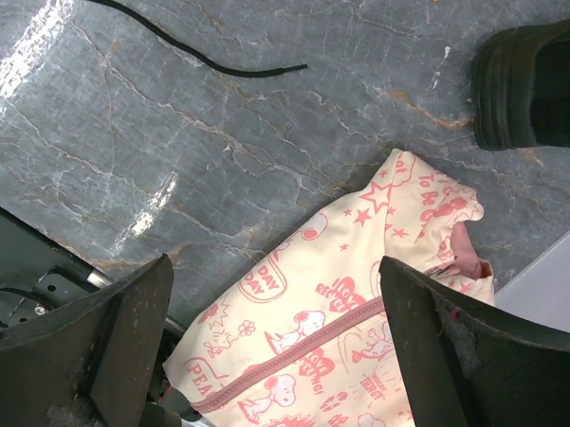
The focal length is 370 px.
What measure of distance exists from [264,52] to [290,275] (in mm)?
172

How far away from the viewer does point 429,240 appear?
0.957ft

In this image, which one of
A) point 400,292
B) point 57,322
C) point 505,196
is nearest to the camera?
point 57,322

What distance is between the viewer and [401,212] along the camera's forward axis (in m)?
0.286

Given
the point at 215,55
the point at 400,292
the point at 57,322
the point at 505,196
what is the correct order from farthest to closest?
1. the point at 505,196
2. the point at 215,55
3. the point at 400,292
4. the point at 57,322

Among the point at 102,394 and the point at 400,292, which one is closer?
the point at 102,394

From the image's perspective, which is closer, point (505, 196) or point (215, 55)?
point (215, 55)

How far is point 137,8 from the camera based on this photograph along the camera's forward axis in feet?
0.807

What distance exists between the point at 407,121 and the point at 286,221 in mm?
129

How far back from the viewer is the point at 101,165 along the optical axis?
0.277m

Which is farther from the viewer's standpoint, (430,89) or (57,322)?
(430,89)

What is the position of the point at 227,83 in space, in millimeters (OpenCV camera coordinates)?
(-43, -95, 272)

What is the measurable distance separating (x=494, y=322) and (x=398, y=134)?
0.808 ft

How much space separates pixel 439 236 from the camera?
29.1 cm

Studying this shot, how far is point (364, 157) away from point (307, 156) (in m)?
0.049

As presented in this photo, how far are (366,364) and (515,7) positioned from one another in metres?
0.319

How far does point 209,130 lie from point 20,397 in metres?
0.239

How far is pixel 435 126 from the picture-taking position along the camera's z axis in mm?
310

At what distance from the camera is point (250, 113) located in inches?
11.10

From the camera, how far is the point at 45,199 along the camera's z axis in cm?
27.9

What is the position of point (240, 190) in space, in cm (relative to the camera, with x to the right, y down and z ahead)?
(-3.6, -1.8, 30.2)

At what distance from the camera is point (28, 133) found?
0.262 metres

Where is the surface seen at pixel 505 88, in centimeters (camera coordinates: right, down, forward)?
(15.6, -8.8, 26.2)
